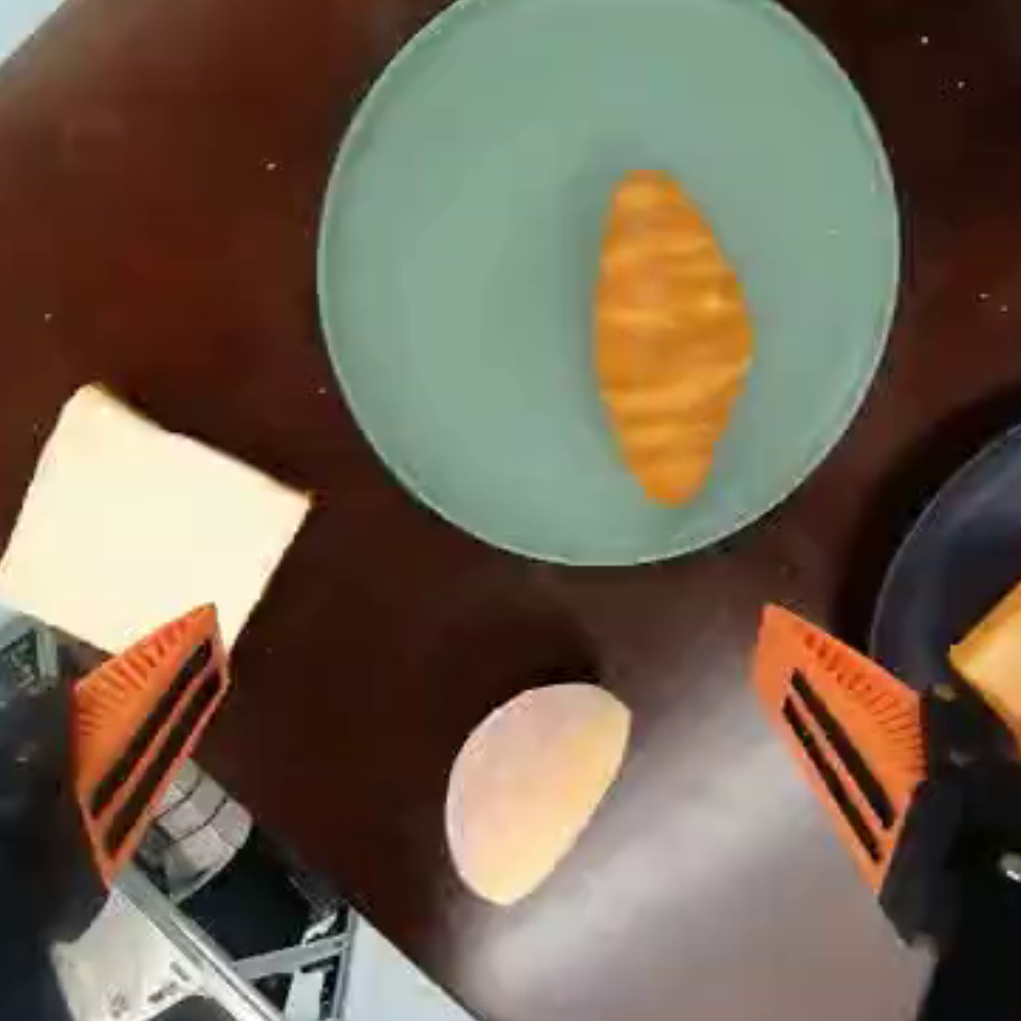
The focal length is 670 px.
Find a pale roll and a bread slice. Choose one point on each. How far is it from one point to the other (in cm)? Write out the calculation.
Pale roll: pixel (535, 787), depth ≈ 30.3 cm
Bread slice: pixel (142, 527), depth ≈ 30.2 cm
Gap across the image ≈ 21.3 cm
Depth gap = 30.3 − 30.2 = 0.1 cm
Distance = √(gap across the image² + depth gap²) = √(21.3² + 0.1²) = 21.3 cm
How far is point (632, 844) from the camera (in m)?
0.372
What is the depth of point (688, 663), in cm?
35.1
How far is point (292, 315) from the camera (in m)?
0.306
